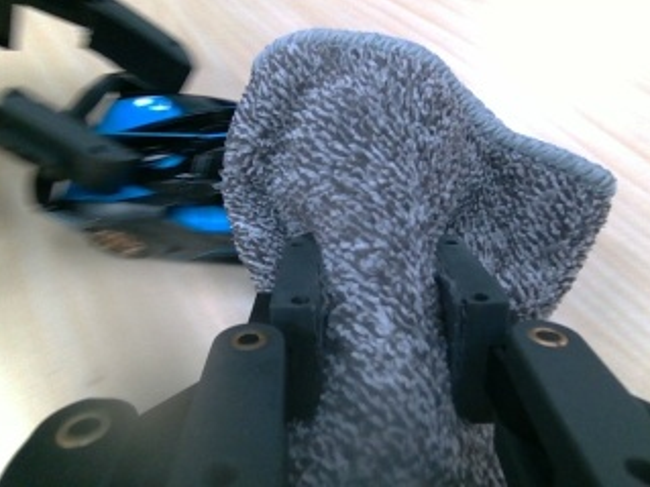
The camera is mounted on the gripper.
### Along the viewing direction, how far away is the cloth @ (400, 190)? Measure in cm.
9.2 cm

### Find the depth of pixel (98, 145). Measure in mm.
137 mm

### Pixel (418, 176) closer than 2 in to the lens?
no

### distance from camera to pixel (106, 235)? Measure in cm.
16.0 cm

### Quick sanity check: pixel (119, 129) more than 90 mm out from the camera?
yes

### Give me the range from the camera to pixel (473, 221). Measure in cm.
10.6 cm

